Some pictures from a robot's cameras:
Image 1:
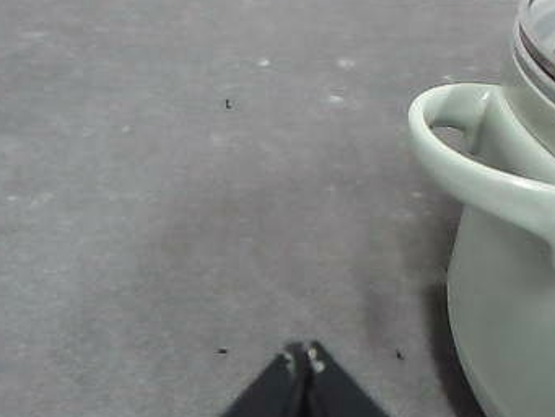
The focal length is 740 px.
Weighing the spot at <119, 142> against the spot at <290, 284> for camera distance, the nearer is the spot at <290, 284>.
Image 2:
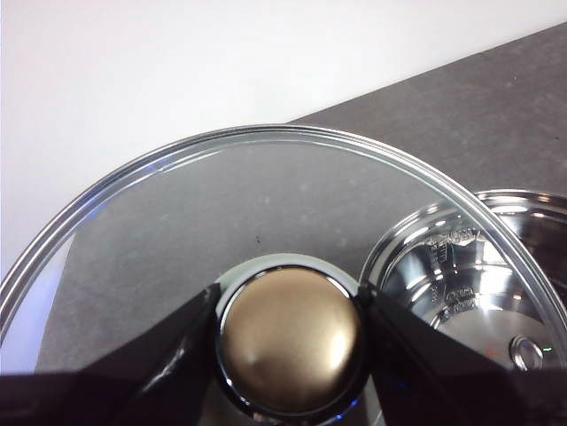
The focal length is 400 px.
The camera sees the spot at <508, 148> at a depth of 60.5 centimetres.
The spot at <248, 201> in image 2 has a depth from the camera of 67.0 centimetres.
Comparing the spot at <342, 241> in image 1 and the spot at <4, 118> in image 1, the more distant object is the spot at <4, 118> in image 1.
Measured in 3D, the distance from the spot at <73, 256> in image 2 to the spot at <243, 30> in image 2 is 48.8 centimetres.
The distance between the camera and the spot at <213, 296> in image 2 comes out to 11.8 centimetres.
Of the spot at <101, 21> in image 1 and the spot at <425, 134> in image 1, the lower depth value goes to the spot at <425, 134> in image 1.
